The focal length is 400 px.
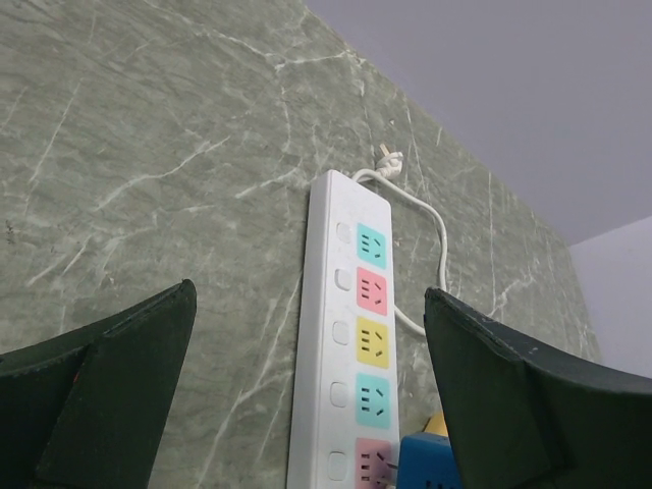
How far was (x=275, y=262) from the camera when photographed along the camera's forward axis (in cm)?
31.2

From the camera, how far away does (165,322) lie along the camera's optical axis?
4.82 inches

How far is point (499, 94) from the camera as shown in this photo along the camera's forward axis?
60.6 centimetres

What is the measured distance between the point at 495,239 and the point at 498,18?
1.020 feet

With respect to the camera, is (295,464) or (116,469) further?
(295,464)

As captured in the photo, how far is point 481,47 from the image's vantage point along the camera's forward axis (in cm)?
54.7

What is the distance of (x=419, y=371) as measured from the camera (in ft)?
1.237

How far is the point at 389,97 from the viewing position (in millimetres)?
569

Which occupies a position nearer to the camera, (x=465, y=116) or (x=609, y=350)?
(x=465, y=116)

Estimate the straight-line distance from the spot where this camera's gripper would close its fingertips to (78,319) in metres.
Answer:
0.139

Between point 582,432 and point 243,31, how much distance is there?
0.439 m

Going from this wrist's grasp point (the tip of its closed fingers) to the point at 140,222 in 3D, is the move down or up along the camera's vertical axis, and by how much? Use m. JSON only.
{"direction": "up", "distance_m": 0.033}

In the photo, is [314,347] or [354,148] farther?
[354,148]

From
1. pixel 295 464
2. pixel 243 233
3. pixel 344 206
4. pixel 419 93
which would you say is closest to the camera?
pixel 295 464

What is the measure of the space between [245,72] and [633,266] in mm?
854

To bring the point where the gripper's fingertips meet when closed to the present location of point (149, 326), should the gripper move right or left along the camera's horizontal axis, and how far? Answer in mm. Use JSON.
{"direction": "left", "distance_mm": 43}

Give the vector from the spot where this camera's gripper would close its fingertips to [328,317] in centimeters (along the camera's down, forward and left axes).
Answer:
(3.2, 13.2, -0.9)

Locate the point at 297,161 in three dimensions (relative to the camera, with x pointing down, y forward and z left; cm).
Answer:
(-8.1, 37.8, 2.5)

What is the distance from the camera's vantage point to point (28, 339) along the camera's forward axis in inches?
7.52

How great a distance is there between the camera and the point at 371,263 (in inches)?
13.11

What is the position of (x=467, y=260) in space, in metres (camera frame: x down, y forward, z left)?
(0.018, 0.532, -0.190)

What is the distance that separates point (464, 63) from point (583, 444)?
610 millimetres

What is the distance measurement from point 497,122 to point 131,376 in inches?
26.99

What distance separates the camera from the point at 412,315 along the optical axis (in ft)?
1.321

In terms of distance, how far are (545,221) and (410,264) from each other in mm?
568

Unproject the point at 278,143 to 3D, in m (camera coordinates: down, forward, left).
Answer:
(-0.096, 0.369, 0.043)

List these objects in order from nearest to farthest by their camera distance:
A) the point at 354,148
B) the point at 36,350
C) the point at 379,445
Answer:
the point at 36,350 → the point at 379,445 → the point at 354,148
